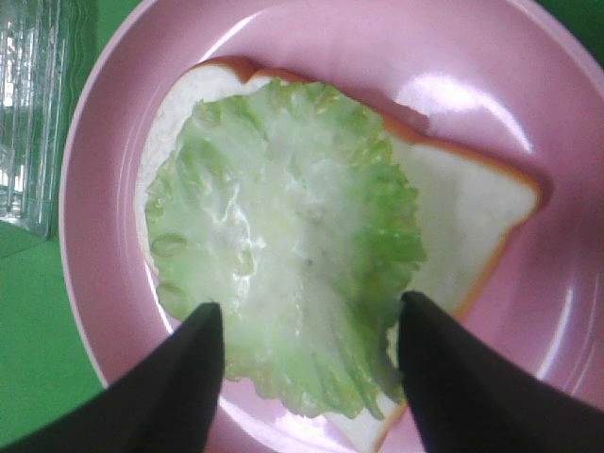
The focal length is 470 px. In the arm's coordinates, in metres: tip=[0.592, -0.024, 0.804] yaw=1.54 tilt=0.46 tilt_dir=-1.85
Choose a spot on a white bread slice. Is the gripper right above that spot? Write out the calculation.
White bread slice: pixel (462, 216)
Spot straight below the gripper: (342, 288)
Offset right in the picture ≈ 0.032 m
Offset up in the picture ≈ 0.023 m
Picture right, in the arm's axes = (cos(yaw), sin(yaw)) = (cos(1.54), sin(1.54)) = (0.031, 1.000)
Picture up, in the arm's axes = (-sin(yaw), cos(yaw)) = (-1.000, 0.031)
Move = offset right × picture right + offset up × picture up = 0.032 × (0.031, 1.000) + 0.023 × (-1.000, 0.031) = (-0.022, 0.033) m
New position = tip + move = (0.592, -0.024) + (-0.022, 0.033) = (0.570, 0.009) m
Length of the move = √((-0.022)² + 0.033²) = 0.040 m
Lined up (within 0.02 m)? 0.040 ≥ 0.02, so no
